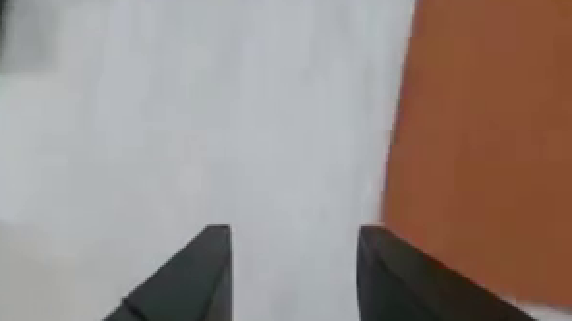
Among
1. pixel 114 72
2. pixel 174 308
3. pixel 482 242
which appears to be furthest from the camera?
pixel 114 72

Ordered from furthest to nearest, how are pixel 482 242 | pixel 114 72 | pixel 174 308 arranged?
pixel 114 72 → pixel 482 242 → pixel 174 308

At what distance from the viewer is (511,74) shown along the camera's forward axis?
173mm

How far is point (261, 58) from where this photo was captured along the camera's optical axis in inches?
7.84

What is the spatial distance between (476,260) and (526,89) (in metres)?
0.047

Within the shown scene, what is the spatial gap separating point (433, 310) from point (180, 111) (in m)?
0.140

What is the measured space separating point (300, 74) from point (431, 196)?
0.179ft

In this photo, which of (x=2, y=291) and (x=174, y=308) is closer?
(x=174, y=308)

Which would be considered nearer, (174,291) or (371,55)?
(174,291)

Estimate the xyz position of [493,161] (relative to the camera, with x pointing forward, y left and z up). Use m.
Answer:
(0.168, -0.053, 0.000)

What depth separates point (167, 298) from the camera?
2.97 inches

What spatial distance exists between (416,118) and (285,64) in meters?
0.045

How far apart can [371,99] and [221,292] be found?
113 millimetres

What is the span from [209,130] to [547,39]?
0.100 m

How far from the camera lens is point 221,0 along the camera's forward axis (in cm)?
21.1

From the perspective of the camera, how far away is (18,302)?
0.648ft

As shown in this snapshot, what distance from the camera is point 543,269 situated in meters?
0.157

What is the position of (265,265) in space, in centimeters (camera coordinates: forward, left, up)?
(17.8, 0.6, -2.9)

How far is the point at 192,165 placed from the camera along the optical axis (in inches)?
7.66

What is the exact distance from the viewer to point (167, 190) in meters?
0.195

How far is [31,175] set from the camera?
0.212 meters

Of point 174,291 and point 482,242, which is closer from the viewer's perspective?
point 174,291

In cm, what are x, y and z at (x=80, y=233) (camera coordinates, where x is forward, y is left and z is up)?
(19.9, 6.7, -2.3)
